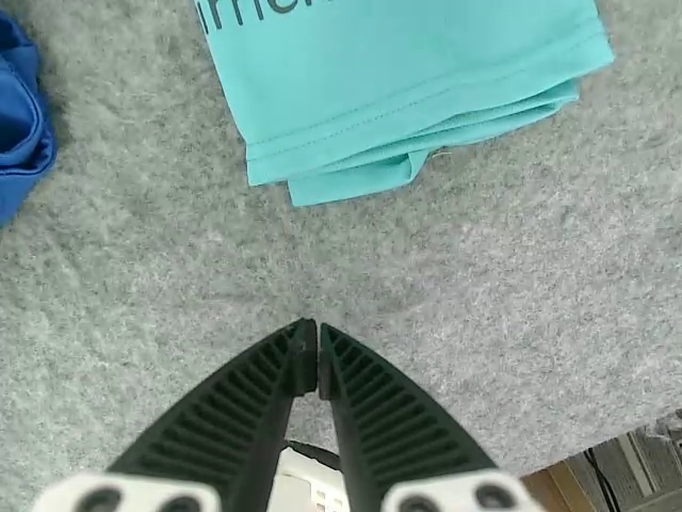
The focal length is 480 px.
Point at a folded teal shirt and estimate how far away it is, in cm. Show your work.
Location: (405, 84)
Opposite edges: (227, 102), (566, 102)
Size in pixels = 566 - 227 = 339 px
Physical size ~ 13.8 cm
Depth = focal length * physical size / size in pixels = 480 * 13.8 / 339 = 19.5 cm
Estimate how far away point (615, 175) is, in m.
0.23
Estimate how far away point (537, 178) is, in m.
0.23
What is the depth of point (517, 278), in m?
0.24
